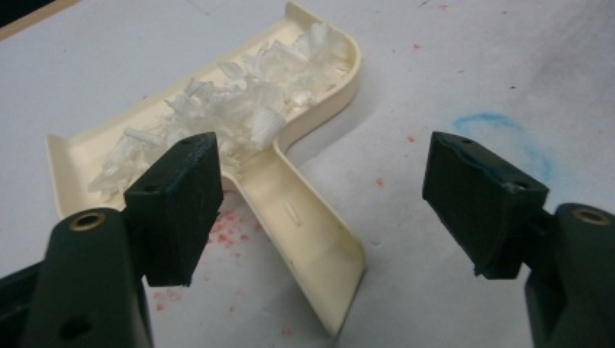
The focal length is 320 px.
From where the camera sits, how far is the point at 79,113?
21.6cm

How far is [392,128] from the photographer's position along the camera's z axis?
16.1 centimetres

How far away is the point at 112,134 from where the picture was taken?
0.198m

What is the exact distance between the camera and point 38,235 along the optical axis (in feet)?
0.539

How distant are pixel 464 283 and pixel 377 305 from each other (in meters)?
0.033

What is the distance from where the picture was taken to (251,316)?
12.3cm

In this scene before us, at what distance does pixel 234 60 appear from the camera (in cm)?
21.6

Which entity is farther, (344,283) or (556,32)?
(556,32)

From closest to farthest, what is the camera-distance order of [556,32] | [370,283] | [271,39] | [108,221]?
[108,221], [370,283], [556,32], [271,39]

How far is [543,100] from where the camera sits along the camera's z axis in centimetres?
15.4

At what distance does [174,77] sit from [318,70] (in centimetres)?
11.2

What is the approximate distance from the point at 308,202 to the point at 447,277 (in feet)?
0.214

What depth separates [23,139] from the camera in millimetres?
211

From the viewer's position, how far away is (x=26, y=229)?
16.8 centimetres

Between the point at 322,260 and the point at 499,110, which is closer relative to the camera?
the point at 322,260

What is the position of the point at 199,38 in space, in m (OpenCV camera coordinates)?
(-0.082, -0.104, 0.240)

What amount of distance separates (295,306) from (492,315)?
7.1 cm

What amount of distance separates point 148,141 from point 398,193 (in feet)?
0.388

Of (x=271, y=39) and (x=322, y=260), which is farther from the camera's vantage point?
(x=271, y=39)

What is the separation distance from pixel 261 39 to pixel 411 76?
4.30 inches

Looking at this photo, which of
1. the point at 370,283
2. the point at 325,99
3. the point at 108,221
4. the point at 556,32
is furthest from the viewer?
the point at 556,32

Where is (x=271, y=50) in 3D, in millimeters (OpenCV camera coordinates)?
(-19, -67, 170)

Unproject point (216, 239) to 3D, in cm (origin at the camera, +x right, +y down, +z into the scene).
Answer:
(-4.1, 3.1, 14.4)
